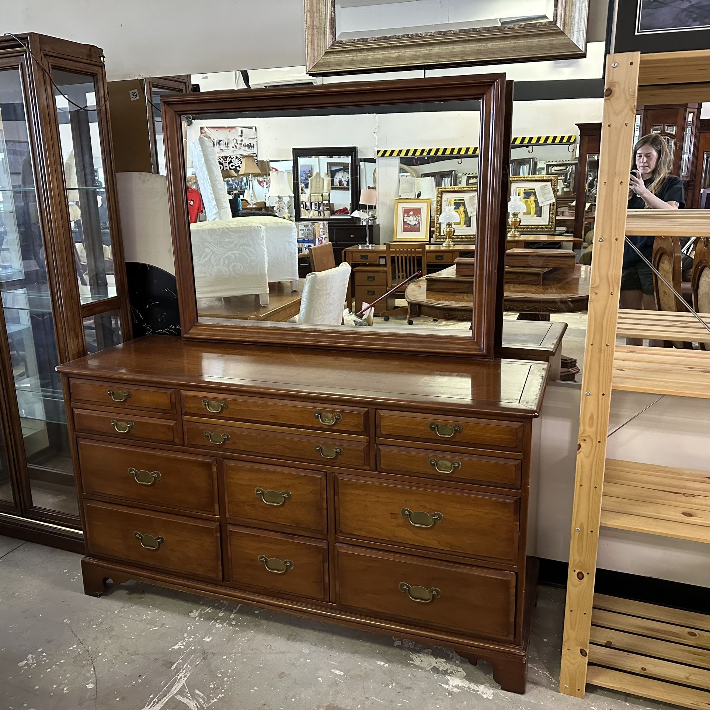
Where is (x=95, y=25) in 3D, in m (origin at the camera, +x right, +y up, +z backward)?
(-1.08, 1.38, -2.61)

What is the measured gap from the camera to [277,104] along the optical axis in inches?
89.2

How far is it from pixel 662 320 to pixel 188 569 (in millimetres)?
1905

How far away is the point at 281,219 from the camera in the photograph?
2.36 metres

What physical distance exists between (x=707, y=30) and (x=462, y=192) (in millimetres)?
832

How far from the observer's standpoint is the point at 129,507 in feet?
7.83

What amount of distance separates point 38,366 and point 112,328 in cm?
48

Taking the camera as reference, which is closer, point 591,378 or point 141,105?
point 591,378

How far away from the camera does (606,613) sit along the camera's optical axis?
2.23 metres

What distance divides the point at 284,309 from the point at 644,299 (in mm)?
1311

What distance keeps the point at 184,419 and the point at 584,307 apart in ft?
4.71

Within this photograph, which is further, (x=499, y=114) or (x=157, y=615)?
(x=157, y=615)

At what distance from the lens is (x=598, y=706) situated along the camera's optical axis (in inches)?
77.2

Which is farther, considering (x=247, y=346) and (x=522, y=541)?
(x=247, y=346)

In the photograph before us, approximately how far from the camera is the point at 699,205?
6.36 ft

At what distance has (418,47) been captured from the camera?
2100 millimetres

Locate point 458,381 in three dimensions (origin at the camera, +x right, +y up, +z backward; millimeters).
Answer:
(333, -85, -2018)

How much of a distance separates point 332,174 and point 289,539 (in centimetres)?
129

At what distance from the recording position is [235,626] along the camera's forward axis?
234 cm

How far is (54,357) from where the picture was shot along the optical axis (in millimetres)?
2838

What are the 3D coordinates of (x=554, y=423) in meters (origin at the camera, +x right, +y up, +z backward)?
(0.75, -0.26, -2.35)
